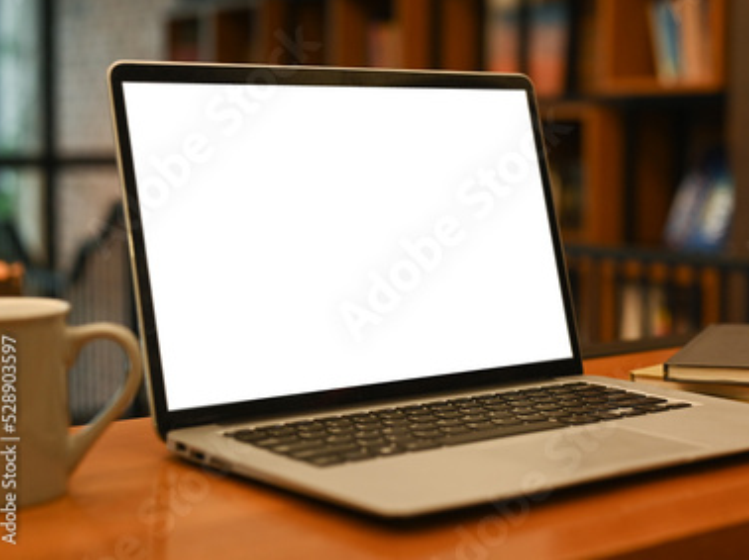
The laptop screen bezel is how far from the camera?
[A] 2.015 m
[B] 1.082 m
[B] 1.082 m
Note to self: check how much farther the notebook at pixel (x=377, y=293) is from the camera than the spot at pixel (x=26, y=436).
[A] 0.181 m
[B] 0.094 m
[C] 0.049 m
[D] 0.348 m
[A] 0.181 m
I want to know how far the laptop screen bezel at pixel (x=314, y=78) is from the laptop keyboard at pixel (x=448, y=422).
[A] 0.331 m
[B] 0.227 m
[B] 0.227 m
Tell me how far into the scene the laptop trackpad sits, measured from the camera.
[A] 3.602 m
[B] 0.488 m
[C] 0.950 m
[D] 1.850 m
[C] 0.950 m
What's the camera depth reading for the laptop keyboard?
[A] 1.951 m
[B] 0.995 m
[B] 0.995 m
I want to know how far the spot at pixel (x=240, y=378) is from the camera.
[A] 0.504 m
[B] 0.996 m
[B] 0.996 m
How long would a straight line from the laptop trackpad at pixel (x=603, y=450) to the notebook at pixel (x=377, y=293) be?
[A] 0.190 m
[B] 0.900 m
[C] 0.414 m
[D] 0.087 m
[A] 0.190 m
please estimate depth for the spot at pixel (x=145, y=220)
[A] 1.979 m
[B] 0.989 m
[B] 0.989 m
